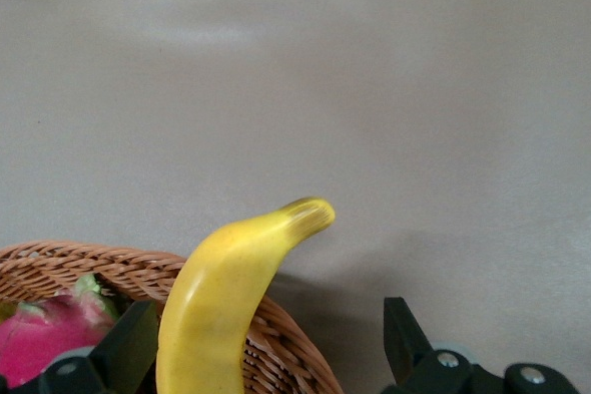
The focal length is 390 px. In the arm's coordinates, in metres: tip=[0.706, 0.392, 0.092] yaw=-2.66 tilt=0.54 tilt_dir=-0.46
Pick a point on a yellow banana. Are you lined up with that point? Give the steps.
Yellow banana: pixel (221, 283)
Going straight down, the gripper lands at: (291, 310)
Error right in the image ≈ -0.015 m
Error up in the image ≈ 0.012 m
Image right, in the arm's axes = (cos(yaw), sin(yaw)) = (cos(-2.66), sin(-2.66)) = (-0.886, -0.463)
Image up, in the arm's axes = (-sin(yaw), cos(yaw)) = (0.463, -0.886)
Move = error right * image right + error up * image up = -0.015 * (-0.886, -0.463) + 0.012 * (0.463, -0.886) = (0.019, -0.004) m
New position = tip + move = (0.706, 0.392) + (0.019, -0.004) = (0.725, 0.388) m
Distance to move = sqrt(0.019^2 + (-0.004)^2) = 0.019 m
Lined up (within 0.02 m)? 0.019 < 0.02, so yes
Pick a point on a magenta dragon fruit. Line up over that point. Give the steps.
Magenta dragon fruit: pixel (72, 320)
Going straight down, the gripper lands at: (291, 310)
Error right in the image ≈ -0.119 m
Error up in the image ≈ -0.004 m
Image right, in the arm's axes = (cos(yaw), sin(yaw)) = (cos(-2.66), sin(-2.66)) = (-0.886, -0.463)
Image up, in the arm's axes = (-sin(yaw), cos(yaw)) = (0.463, -0.886)
Move = error right * image right + error up * image up = -0.119 * (-0.886, -0.463) + (-0.004) * (0.463, -0.886) = (0.104, 0.059) m
New position = tip + move = (0.706, 0.392) + (0.104, 0.059) = (0.810, 0.451) m
Distance to move = sqrt(0.104^2 + 0.059^2) = 0.120 m
Lined up before the move (within 0.02 m)? 0.120 >= 0.02, so no
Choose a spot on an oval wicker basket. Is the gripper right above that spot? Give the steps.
Oval wicker basket: pixel (298, 368)
Going straight down, the gripper lands at: (291, 310)
Error right in the image ≈ 0.004 m
Error up in the image ≈ -0.025 m
Image right, in the arm's axes = (cos(yaw), sin(yaw)) = (cos(-2.66), sin(-2.66)) = (-0.886, -0.463)
Image up, in the arm's axes = (-sin(yaw), cos(yaw)) = (0.463, -0.886)
Move = error right * image right + error up * image up = 0.004 * (-0.886, -0.463) + (-0.025) * (0.463, -0.886) = (-0.015, 0.020) m
New position = tip + move = (0.706, 0.392) + (-0.015, 0.020) = (0.691, 0.412) m
Distance to move = sqrt((-0.015)^2 + 0.020^2) = 0.025 m
Lined up (within 0.02 m)? 0.025 >= 0.02, so no
